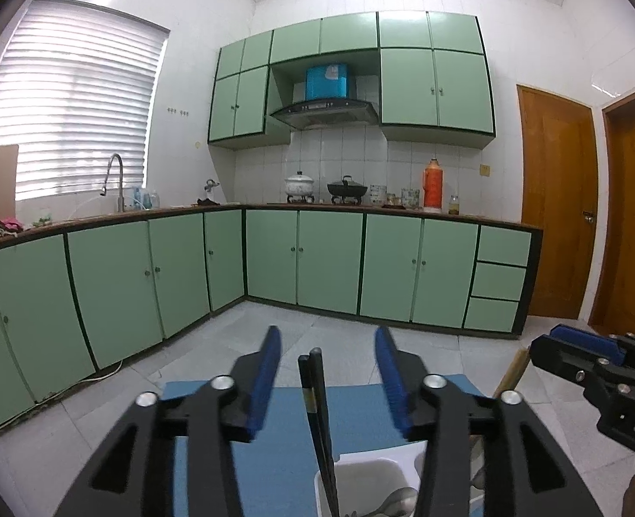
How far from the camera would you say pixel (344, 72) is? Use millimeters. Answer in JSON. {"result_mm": 1705}
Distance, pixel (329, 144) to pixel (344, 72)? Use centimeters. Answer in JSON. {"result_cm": 65.9}
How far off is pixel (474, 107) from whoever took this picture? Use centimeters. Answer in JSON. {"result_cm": 129.3}
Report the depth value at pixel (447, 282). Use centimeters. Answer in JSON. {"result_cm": 151.6}
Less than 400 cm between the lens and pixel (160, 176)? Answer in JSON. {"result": true}
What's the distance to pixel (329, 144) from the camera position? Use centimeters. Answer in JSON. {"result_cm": 215.4}
